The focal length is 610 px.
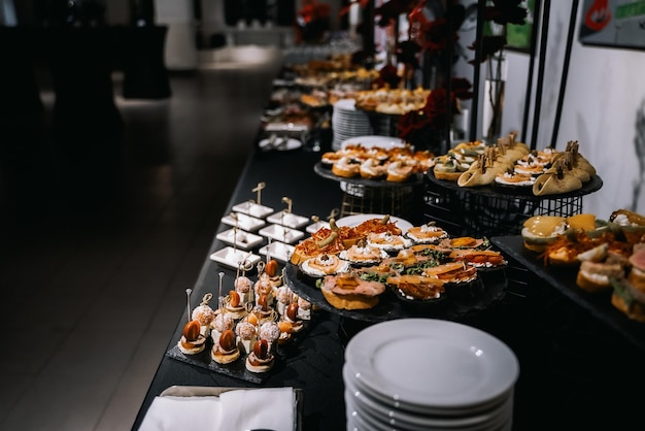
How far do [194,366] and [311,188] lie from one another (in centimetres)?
140

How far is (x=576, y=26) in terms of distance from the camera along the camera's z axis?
2523mm

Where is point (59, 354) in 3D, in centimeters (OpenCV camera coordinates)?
(-116, 61, 270)

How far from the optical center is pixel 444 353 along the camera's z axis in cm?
99

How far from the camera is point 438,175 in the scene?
1632mm

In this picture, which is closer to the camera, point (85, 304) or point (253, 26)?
point (85, 304)

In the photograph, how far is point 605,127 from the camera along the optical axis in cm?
231

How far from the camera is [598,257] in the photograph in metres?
1.05

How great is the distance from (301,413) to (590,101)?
75.4 inches

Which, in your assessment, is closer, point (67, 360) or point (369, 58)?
point (67, 360)

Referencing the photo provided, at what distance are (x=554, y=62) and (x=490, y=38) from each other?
2.41 feet

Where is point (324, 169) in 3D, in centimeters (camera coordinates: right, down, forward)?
(1, -15, 206)

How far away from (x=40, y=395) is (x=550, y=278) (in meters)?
2.11

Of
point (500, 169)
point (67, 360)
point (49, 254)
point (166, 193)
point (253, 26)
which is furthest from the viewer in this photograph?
point (253, 26)

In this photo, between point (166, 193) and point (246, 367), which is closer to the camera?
point (246, 367)

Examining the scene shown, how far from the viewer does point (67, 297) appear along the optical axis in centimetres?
322

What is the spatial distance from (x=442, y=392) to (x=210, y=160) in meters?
5.47

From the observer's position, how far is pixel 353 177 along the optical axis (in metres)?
1.93

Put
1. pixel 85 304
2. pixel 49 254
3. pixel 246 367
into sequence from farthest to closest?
pixel 49 254
pixel 85 304
pixel 246 367

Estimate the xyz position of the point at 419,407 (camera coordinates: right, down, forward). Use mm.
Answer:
(136, 268, 854)

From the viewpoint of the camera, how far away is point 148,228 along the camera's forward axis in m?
4.23

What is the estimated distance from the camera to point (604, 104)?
7.60 feet

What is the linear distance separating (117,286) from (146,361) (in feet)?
2.72
